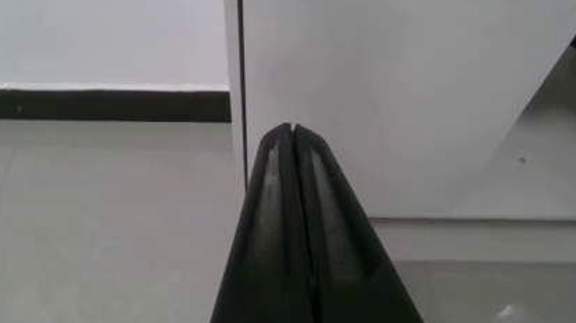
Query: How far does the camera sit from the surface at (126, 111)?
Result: 0.671 meters or so.
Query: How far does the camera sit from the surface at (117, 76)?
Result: 0.631 meters or so.
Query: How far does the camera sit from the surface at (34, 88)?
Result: 0.638 meters or so.
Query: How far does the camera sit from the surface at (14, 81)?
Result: 0.627 meters or so.
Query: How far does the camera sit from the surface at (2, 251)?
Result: 0.575 meters or so.
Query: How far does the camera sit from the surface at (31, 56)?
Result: 0.599 meters or so.
